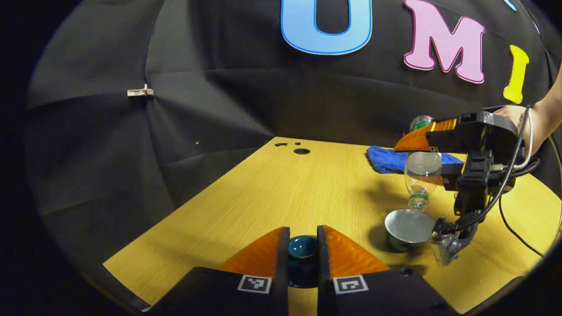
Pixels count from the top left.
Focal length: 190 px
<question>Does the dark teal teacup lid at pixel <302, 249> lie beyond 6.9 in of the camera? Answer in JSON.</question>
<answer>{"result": false}</answer>
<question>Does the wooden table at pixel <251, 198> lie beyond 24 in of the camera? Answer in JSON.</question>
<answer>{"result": false}</answer>
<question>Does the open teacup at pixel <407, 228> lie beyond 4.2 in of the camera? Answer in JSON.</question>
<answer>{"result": true}</answer>
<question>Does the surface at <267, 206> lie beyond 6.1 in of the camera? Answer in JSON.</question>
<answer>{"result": true}</answer>
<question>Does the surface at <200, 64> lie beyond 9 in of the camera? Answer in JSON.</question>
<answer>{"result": true}</answer>
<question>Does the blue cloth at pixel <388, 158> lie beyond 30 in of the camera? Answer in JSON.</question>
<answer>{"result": false}</answer>
